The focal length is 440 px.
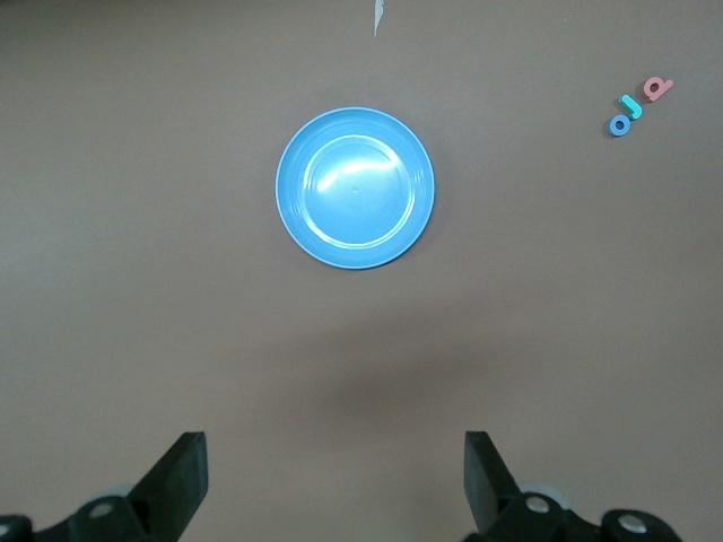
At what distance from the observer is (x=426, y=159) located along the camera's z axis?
1.759ft

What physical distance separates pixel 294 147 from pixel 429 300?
0.856 ft

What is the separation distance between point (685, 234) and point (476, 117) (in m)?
0.309

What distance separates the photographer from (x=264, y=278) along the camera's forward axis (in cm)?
58.0

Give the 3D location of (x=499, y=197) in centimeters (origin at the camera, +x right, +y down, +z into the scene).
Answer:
(17.3, -10.1, 56.0)

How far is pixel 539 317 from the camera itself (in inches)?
22.66

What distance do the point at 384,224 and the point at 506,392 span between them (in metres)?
0.279

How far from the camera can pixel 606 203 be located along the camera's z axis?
0.557 meters

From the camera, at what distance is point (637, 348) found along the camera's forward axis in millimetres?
577

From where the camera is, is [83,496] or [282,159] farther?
[83,496]

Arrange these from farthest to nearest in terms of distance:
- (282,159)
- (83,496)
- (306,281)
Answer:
(83,496), (306,281), (282,159)

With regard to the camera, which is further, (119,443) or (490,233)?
(119,443)

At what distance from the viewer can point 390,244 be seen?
1.836 feet

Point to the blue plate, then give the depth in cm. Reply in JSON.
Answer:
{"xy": [356, 188], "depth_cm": 55.8}

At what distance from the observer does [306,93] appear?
551 millimetres

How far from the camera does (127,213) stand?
0.575 meters

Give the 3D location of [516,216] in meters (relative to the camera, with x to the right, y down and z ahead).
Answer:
(0.195, -0.077, 0.562)

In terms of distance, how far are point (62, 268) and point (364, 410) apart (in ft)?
1.480
